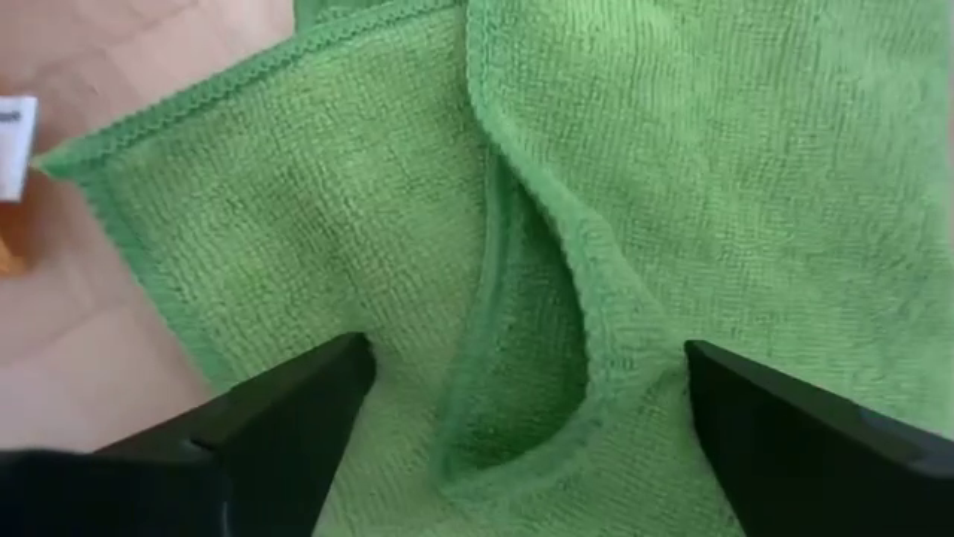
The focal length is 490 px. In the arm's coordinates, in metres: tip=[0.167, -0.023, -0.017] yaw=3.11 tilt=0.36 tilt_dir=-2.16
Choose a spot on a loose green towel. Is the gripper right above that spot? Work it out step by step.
Loose green towel: at (522, 300)
Spot straight below the gripper: (527, 352)
Gap right in the picture ≈ -0.002 m
Gap up in the picture ≈ 0.012 m
Picture right, in the arm's axes = (cos(yaw), sin(yaw)) = (cos(3.11), sin(3.11)) = (-1.000, 0.032)
Picture up, in the arm's axes = (-sin(yaw), cos(yaw)) = (-0.032, -1.000)
Move = gap right × picture right + gap up × picture up = -0.002 × (-1.000, 0.032) + 0.012 × (-0.032, -1.000) = (0.002, -0.012) m
New position = tip + move = (0.167, -0.023) + (0.002, -0.012) = (0.169, -0.035) m
Length of the move = √(0.002² + (-0.012)²) = 0.012 m
Lined up (within 0.02 m)? 0.012 < 0.02, so yes
